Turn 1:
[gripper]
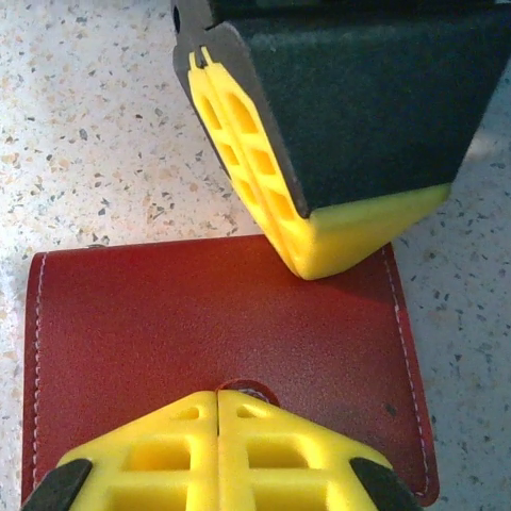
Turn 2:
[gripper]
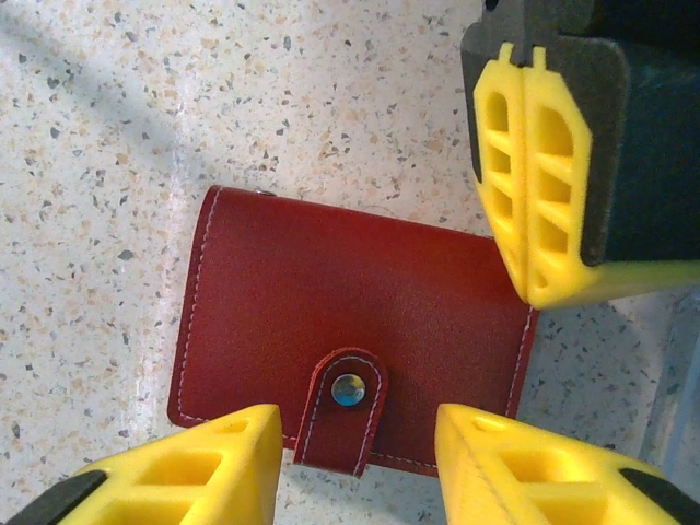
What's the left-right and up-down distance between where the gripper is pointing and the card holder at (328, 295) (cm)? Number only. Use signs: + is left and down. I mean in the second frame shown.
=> [0.8, -1.0]
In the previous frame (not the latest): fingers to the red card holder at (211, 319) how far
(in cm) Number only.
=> 3.3
